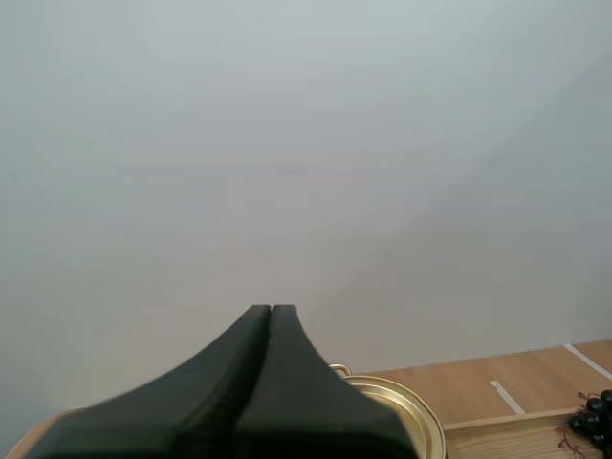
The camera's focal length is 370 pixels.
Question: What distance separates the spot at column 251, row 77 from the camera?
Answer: Estimated at 45.0 centimetres.

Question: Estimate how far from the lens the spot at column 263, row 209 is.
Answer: Somewhere near 49.8 centimetres.

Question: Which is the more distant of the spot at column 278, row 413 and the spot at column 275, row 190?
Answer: The spot at column 275, row 190, it's more distant.

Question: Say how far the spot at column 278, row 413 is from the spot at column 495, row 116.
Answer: They're about 54.1 centimetres apart.

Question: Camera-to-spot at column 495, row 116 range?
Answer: Estimated at 49.8 centimetres.

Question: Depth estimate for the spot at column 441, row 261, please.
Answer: It's about 54.6 centimetres away.

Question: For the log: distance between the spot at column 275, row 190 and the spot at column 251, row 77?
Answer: 14.2 centimetres or so.

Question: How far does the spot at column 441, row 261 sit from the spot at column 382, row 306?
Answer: Estimated: 10.9 centimetres.

